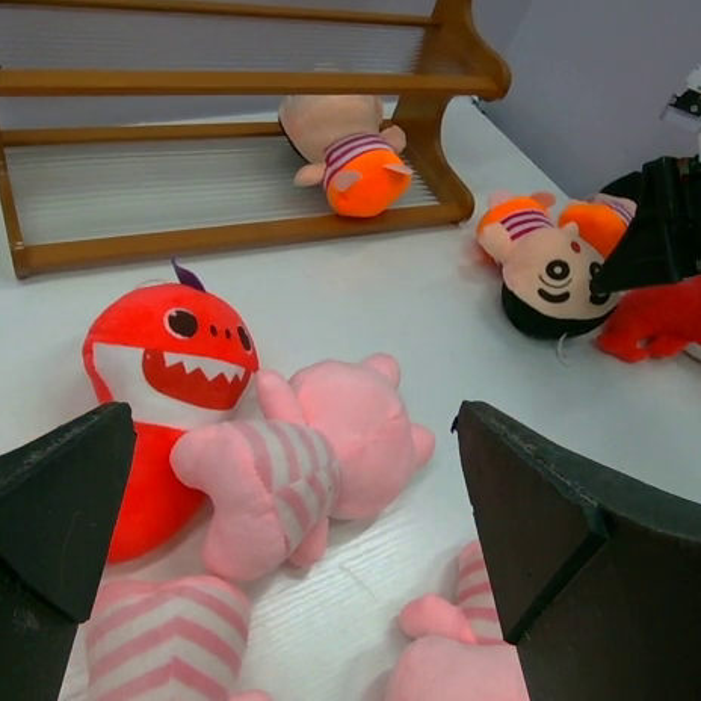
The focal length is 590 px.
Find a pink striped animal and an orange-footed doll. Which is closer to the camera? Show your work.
Pink striped animal: pixel (168, 641), depth ~ 30.0 cm
Orange-footed doll: pixel (336, 130), depth ~ 60.0 cm
Comparison: 30.0 < 60.0
Answer: pink striped animal
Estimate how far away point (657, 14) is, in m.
0.718
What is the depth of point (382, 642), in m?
0.399
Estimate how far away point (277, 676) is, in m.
0.371
